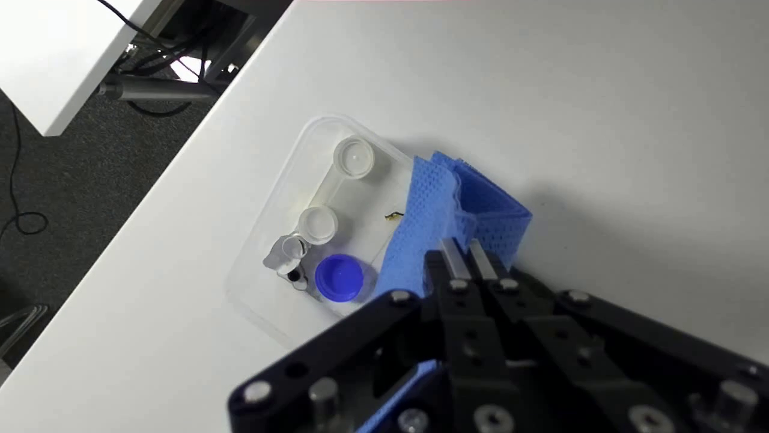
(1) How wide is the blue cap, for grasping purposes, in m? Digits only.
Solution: 0.040
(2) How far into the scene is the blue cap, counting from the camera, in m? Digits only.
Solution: 0.358
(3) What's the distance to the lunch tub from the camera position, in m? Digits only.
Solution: 0.342
